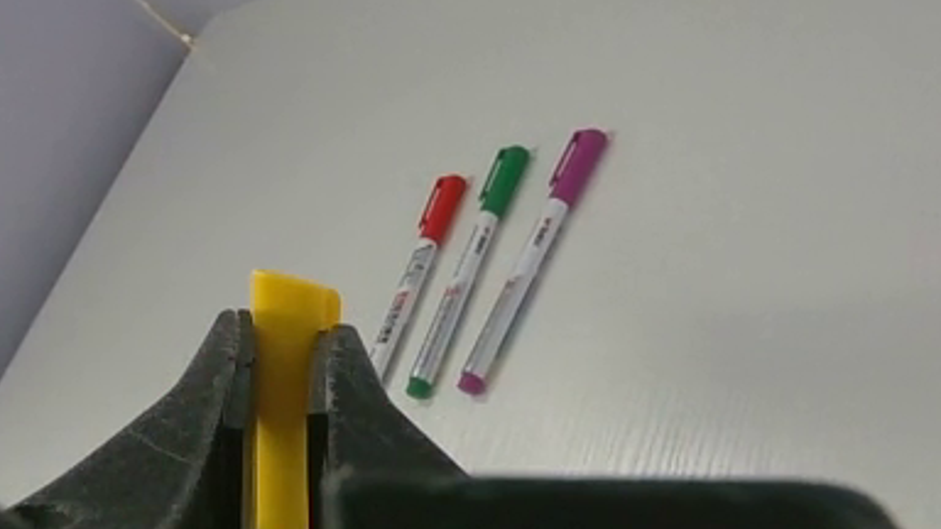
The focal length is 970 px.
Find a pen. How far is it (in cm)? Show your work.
Location: (589, 145)
Edge pixels: (465, 391), (594, 129)
Span in the image = √((594 - 465)² + (391 - 129)²) = 292 px
Real span ≈ 14.0 cm
Distance = focal length · real span / span in the image = 970 · 14.0 / 292 = 46.5 cm
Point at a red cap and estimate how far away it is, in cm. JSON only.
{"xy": [447, 194], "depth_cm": 50.9}
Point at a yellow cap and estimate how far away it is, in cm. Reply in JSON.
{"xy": [295, 309], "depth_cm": 14.4}
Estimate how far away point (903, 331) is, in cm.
31.3
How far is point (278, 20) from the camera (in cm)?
82.8
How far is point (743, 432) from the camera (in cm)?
33.1
